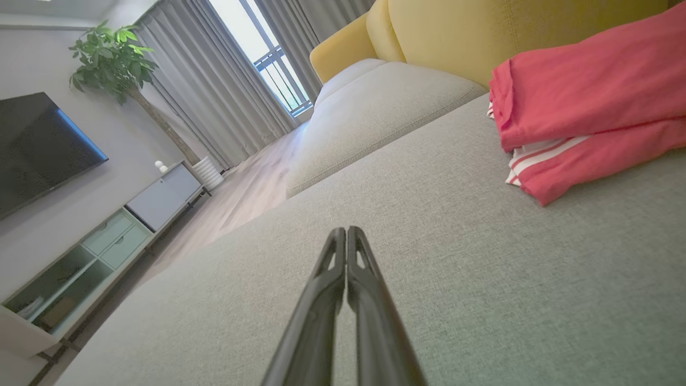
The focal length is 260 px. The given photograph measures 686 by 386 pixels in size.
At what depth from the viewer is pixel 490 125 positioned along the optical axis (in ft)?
1.017

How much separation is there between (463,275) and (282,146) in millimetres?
3177

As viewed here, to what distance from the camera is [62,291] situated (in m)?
1.572

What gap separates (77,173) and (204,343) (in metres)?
2.764

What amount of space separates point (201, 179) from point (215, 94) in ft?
4.216

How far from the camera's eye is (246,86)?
3.430 metres

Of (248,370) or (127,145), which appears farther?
(127,145)

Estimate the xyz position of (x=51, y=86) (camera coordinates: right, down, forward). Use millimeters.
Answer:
(-2635, -1152, 2220)

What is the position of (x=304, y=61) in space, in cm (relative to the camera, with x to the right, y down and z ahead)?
(-48.1, -189.5, 326.2)

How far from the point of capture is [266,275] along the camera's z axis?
0.298 metres

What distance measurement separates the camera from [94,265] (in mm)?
1760

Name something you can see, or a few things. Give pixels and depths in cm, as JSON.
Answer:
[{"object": "yellow backrest", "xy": [483, 32], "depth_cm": 52.0}]

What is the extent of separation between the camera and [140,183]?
2642 mm

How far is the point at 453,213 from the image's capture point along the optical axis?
0.225 meters

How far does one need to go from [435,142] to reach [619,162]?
196 millimetres

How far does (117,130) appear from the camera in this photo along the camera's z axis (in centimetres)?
265.4

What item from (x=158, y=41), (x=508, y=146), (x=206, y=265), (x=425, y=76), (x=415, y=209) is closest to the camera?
(x=508, y=146)

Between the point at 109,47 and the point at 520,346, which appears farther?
the point at 109,47
